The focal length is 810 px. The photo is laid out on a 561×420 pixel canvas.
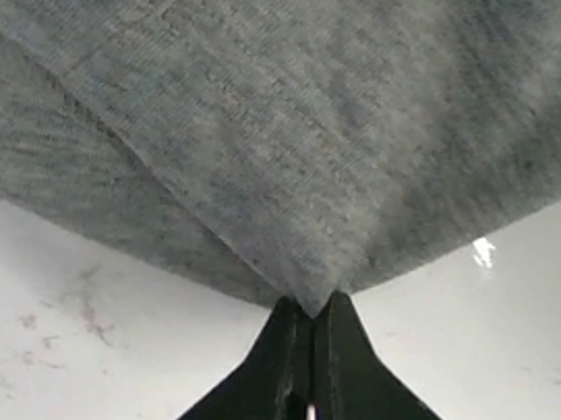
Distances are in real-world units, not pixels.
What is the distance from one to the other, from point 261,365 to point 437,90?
2.08 inches

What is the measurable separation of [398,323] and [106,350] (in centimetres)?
6.0

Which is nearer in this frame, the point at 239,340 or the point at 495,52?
the point at 495,52

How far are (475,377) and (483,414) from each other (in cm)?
1.4

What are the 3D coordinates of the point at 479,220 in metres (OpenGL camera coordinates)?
(0.036, -0.002, -0.144)

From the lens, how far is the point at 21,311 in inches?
6.23

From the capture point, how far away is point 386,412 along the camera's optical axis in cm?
8.9

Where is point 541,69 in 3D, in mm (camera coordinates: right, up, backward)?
(40, 22, -124)

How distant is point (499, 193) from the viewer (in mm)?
140

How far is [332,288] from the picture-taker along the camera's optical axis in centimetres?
14.8

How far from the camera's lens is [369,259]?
5.84 inches

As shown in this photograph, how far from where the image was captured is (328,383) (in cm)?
9.8

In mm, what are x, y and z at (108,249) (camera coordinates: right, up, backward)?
(-31, -7, -150)

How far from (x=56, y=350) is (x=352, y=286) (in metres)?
0.061

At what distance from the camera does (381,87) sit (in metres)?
0.127

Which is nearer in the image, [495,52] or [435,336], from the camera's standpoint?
[495,52]

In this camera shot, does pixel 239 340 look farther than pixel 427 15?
Yes

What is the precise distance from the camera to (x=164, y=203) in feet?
0.453

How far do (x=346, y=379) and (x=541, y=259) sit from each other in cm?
7.5

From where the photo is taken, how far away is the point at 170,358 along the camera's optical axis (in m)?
0.169

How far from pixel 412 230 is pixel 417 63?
3.4 centimetres
